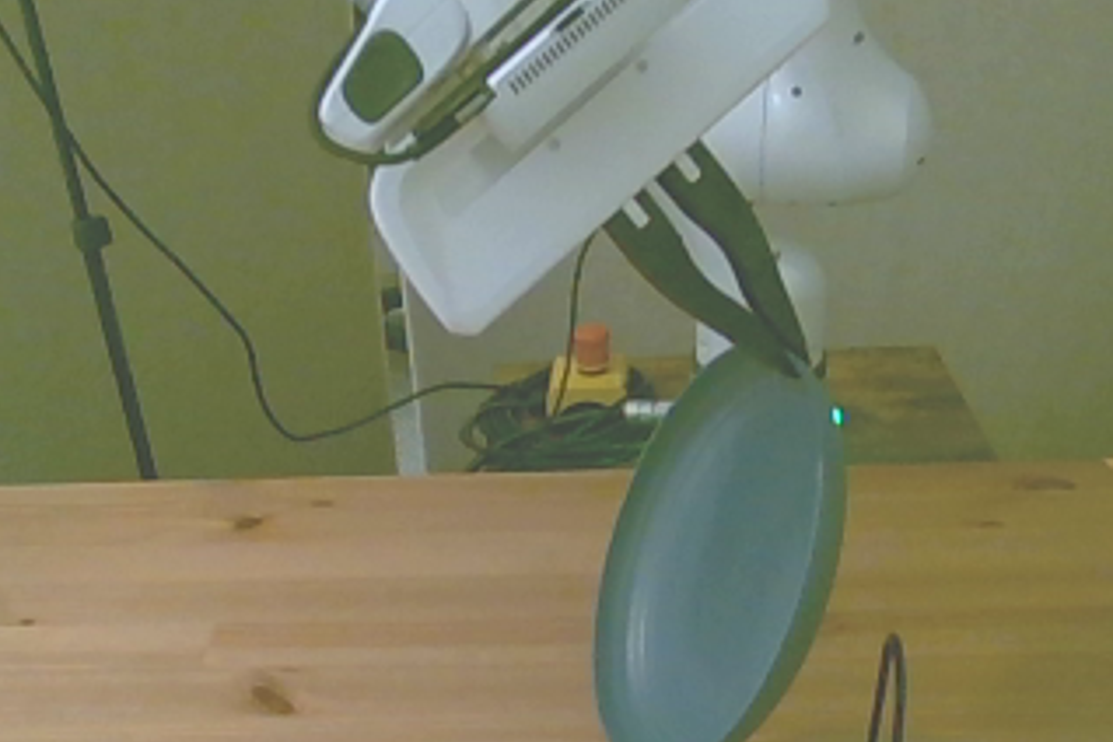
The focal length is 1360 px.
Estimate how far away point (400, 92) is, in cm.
49.9
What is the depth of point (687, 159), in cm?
53.9
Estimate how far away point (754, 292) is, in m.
0.554
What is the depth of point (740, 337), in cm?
55.7
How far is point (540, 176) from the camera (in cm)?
52.6
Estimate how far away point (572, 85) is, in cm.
52.4
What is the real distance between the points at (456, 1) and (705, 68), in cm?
10.1
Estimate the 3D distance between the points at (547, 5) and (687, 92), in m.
0.064
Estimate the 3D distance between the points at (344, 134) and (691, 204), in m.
0.139
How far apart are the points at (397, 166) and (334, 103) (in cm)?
3.2
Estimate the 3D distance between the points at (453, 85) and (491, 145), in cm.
2.8
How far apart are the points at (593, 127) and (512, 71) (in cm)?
3.8
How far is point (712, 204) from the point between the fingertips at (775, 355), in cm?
6.9
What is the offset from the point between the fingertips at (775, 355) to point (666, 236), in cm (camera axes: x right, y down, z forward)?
-4.8, -4.3, -2.7
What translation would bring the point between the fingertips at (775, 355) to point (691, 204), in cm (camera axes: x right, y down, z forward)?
-3.8, -5.5, -2.8
